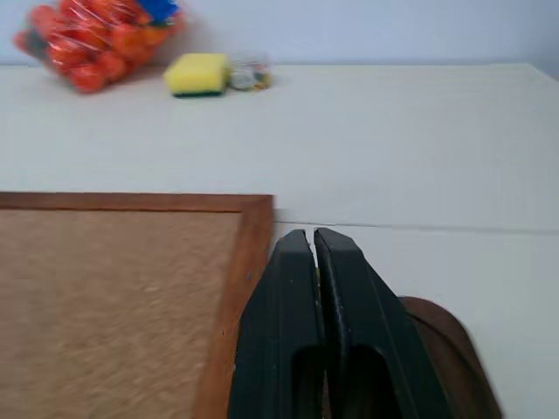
Figure out the depth difference between the surface at (38, 370) and the closer surface at (301, 298)
Round it.
=> about 7 cm
Figure out the depth difference between the surface at (30, 285) and the closer tray seen at (450, 335)
Round it.
=> about 3 cm
Figure out the depth difference between the surface at (163, 264) and the closer surface at (453, 347)
Round it.
=> about 5 cm
Figure out the depth difference between the surface at (20, 333) and the closer surface at (334, 312)
Round it.
=> about 8 cm
I need the actual distance from the surface at (20, 333) to the tray seen at (450, 335), not the on-screen one. Round it.
=> about 18 cm
Please estimate how far the surface at (38, 370) lies from the surface at (301, 298). Round it.
=> about 13 cm
Could you tell me how far apart the surface at (30, 285) and the surface at (163, 264) really are? Round it.
=> about 7 cm
